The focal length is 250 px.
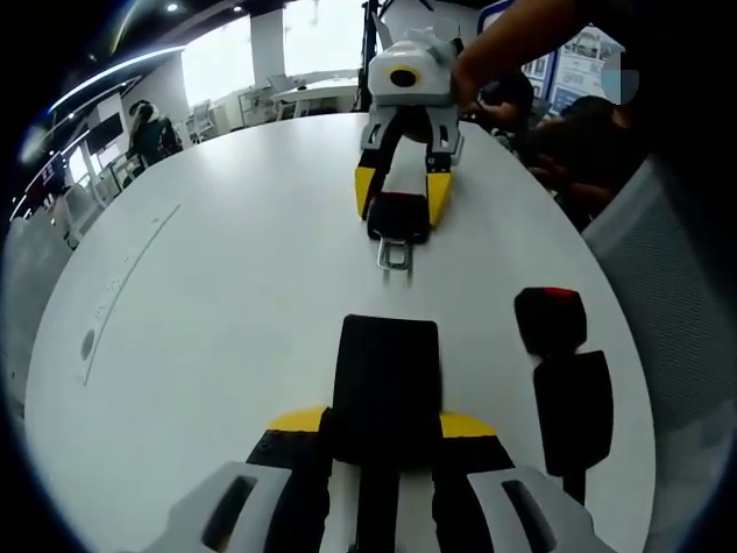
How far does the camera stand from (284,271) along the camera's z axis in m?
0.189

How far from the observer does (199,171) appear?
0.374m

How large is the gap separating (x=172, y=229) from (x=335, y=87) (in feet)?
5.928

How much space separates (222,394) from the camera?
0.409 ft

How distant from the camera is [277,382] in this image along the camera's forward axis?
5.20 inches

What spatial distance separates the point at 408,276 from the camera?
18.3 centimetres

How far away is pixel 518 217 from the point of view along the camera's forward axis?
0.239 m

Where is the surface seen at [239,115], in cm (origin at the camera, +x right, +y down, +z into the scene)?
(-231.9, -291.1, 325.9)

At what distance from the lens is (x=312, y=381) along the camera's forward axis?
0.133 m

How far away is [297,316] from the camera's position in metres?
0.162

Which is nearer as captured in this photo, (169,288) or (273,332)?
(273,332)

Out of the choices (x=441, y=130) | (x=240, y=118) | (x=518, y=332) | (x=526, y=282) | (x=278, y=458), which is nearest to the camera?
(x=278, y=458)

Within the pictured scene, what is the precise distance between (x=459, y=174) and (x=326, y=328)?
0.272 meters

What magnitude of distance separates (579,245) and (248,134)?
72.6 centimetres

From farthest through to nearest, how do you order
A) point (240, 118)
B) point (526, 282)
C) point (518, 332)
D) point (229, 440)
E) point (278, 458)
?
1. point (240, 118)
2. point (526, 282)
3. point (518, 332)
4. point (229, 440)
5. point (278, 458)

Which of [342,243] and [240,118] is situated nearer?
[342,243]

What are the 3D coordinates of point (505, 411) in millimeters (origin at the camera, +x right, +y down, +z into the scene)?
(83, 80, 115)

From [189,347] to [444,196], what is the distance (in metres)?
0.241

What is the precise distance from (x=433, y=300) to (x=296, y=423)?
0.121 m

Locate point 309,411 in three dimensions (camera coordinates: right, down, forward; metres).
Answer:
(-0.027, 0.059, 0.094)

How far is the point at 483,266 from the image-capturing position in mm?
189

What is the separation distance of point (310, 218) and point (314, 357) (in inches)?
5.59
